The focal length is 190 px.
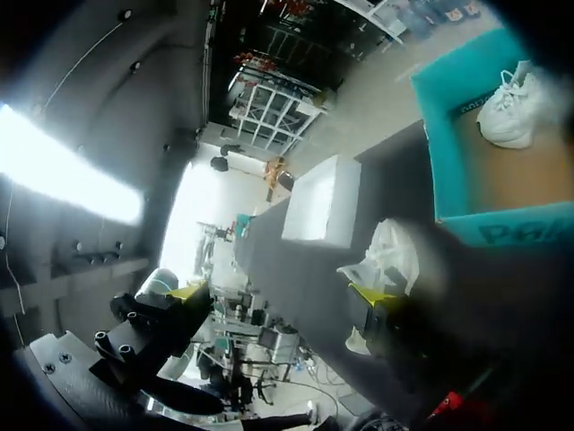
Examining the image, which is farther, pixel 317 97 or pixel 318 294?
pixel 317 97

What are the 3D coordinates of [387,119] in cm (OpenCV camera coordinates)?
(111.7, -103.1, 156.7)

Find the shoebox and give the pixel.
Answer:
[447, 180]

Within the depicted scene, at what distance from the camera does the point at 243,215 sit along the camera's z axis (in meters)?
3.155

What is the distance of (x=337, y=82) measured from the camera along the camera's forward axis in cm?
293.9

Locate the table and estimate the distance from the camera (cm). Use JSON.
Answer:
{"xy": [309, 283], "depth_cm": 71.0}

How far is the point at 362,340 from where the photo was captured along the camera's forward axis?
269 mm

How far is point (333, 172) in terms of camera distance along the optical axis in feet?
1.831

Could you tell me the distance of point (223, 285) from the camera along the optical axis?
4.196m

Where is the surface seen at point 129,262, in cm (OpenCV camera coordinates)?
(-324.5, 95.7, 303.3)

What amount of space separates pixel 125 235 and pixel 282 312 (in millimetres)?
4061

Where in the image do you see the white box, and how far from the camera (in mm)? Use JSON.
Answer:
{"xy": [323, 203], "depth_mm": 571}

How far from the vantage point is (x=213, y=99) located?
13.733 feet

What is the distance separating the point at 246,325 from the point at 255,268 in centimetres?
93.9

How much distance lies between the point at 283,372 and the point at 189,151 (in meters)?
5.302

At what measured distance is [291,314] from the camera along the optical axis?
0.765 m

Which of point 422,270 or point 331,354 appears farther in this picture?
point 331,354

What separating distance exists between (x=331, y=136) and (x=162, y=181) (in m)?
4.148

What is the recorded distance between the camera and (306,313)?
2.154ft

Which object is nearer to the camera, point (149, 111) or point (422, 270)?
point (422, 270)
